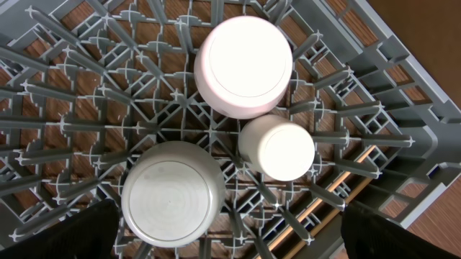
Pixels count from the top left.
Is the small white cup at (276, 143) sitting left or right of the fingertips?
Options: left | right
-> right
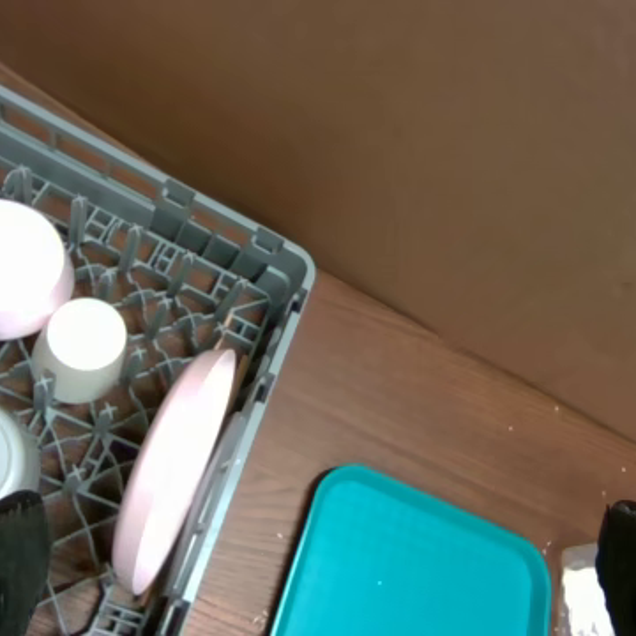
Is the plain brown board at (582, 174) sitting left or right of the fingertips?
Options: left | right
-> right
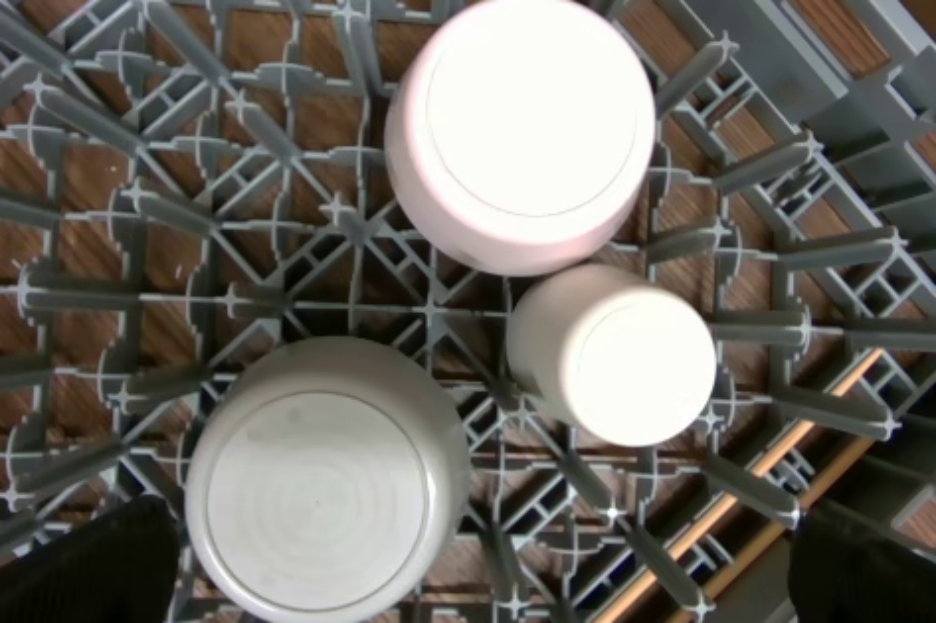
Is the small white cup at (610, 343) sitting left or right of the fingertips?
Options: left | right
-> right
